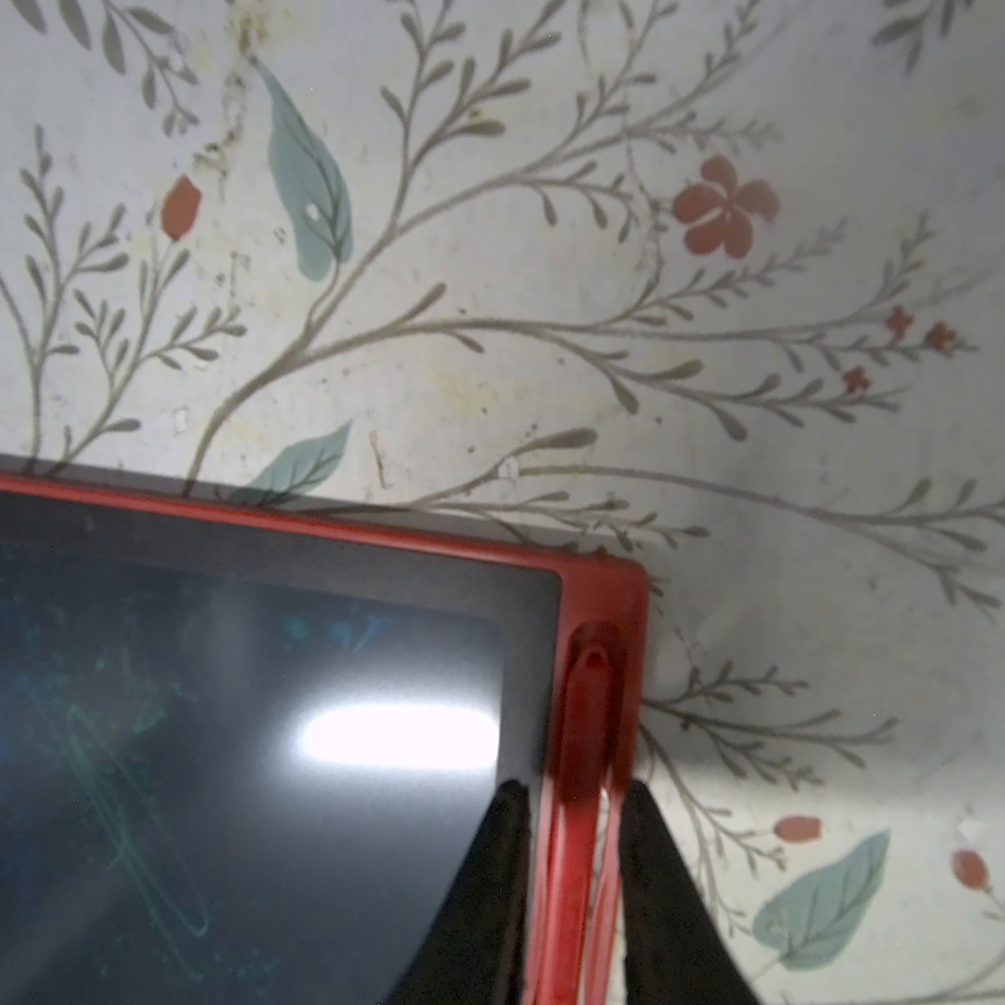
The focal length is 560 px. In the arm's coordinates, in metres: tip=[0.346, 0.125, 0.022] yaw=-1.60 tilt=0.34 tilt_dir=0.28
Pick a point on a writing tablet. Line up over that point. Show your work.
Writing tablet: pixel (147, 696)
Where the gripper would land: (586, 784)
Gap right in the picture ≈ -0.090 m
Gap up in the picture ≈ 0.008 m
Picture right, in the arm's axes = (cos(yaw), sin(yaw)) = (cos(-1.60), sin(-1.60)) = (-0.029, -1.000)
Picture up, in the arm's axes = (-sin(yaw), cos(yaw)) = (1.000, -0.029)
Move = gap right × picture right + gap up × picture up = -0.090 × (-0.029, -1.000) + 0.008 × (1.000, -0.029) = (0.011, 0.090) m
Target = tip + move = (0.346, 0.125) + (0.011, 0.090) = (0.357, 0.215) m
Length of the move = √(0.011² + 0.090²) = 0.091 m
Lined up to begin with (within 0.02 m)? 0.091 ≥ 0.02, so no
